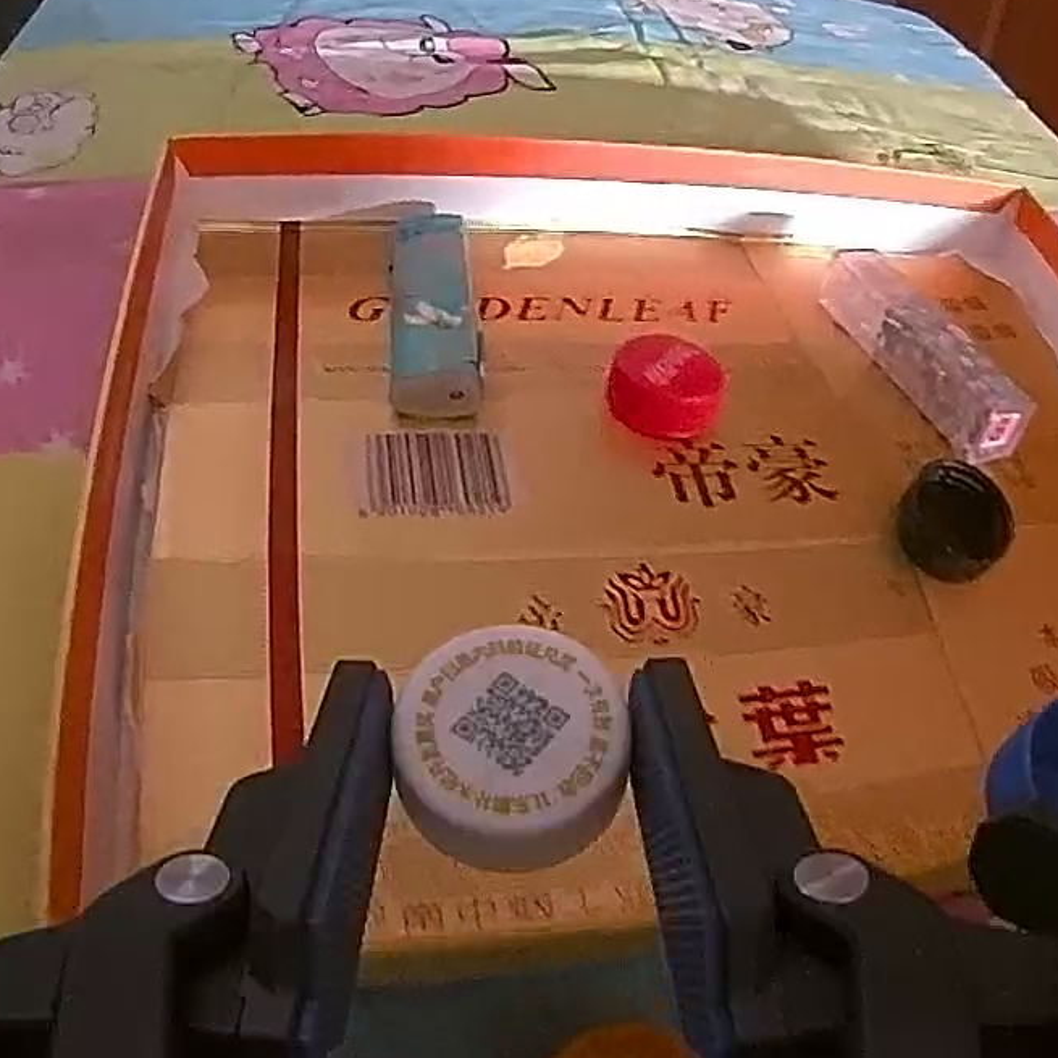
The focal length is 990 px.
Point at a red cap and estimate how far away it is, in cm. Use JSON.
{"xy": [664, 383], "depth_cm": 24.2}
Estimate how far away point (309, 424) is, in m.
0.234
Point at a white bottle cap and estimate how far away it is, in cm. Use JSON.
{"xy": [511, 751], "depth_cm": 11.3}
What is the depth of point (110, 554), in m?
0.185
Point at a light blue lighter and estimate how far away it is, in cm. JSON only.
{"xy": [433, 340], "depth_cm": 24.4}
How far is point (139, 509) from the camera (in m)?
0.208
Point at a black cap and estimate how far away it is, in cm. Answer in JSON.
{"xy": [955, 520], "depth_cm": 22.7}
